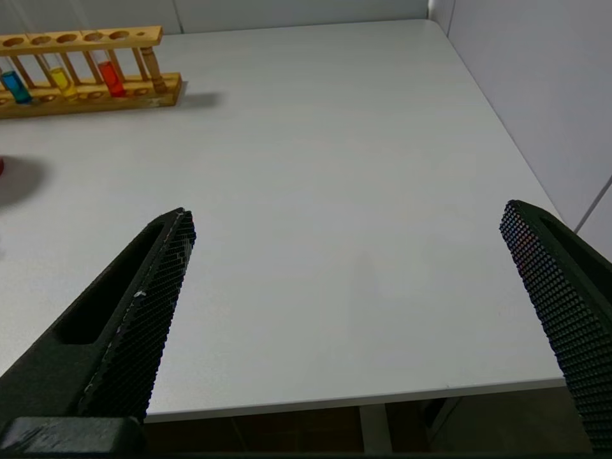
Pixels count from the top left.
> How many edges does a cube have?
Twelve edges
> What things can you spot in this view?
I can see a white table, a wooden rack with colored tubes, two dark gripper fingers, pale wall panels and a bit of something red at the left edge.
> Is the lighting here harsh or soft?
Fairly soft and a little dim
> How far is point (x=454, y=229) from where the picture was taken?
40.5 centimetres.
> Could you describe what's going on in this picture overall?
Two dark, textured gripper fingers reach in from the lower corners over a mostly empty white tabletop. In the upper left, a wooden rack holds tubes with blue, yellow and red contents. Pale panels stand behind the table and along its right side.
